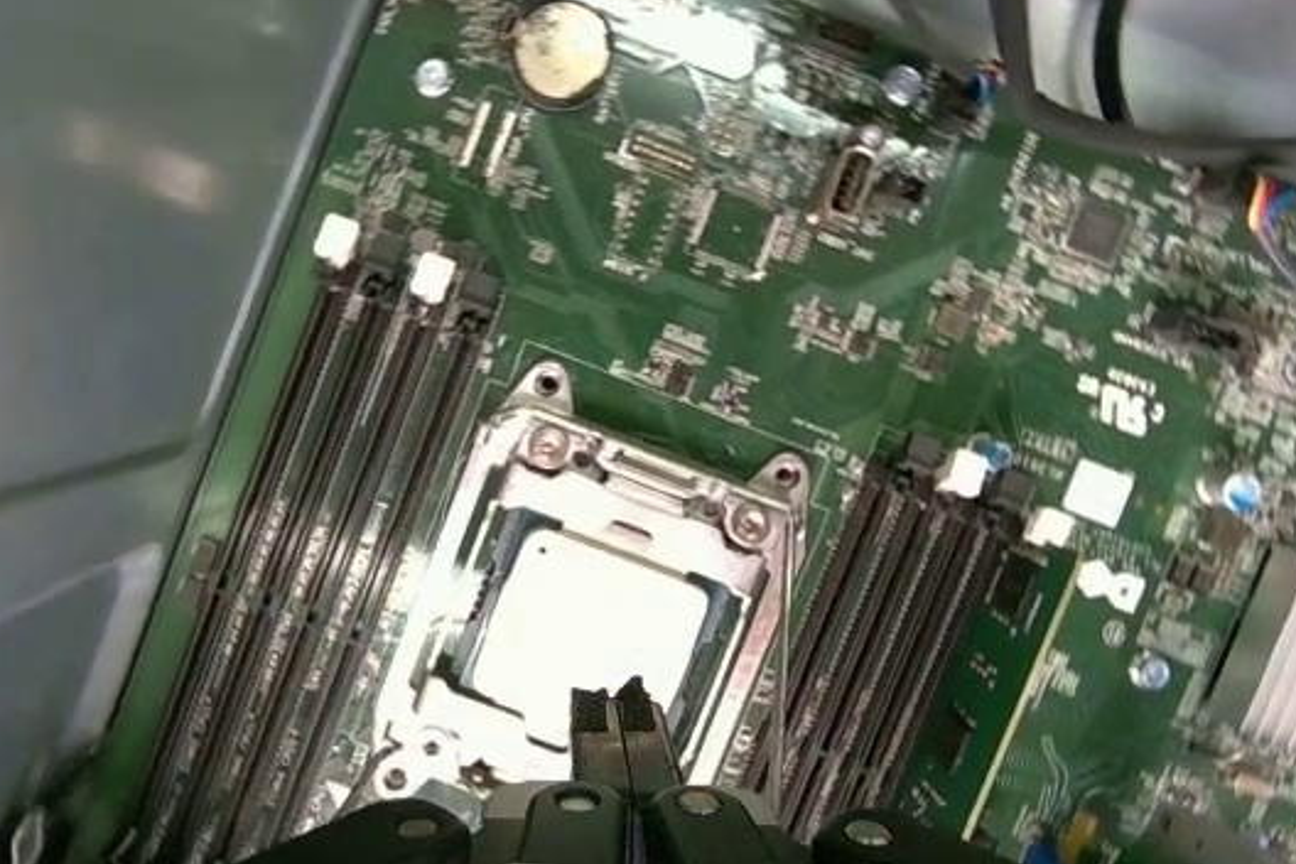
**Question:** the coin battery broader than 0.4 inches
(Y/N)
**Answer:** Y

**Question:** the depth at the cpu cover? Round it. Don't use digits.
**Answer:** eight inches

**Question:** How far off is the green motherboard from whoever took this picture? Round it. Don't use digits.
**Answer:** eight inches

